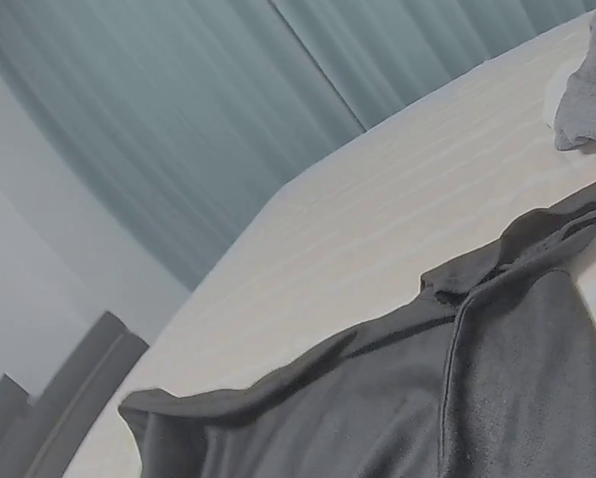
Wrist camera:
The distance from the camera to the spot at (403, 62) is 55.7 inches.
The actual distance between the spot at (500, 263) and the spot at (219, 178) is close to 78.0 inches.
In this image, the depth of the spot at (500, 263) is roughly 7.7 inches.
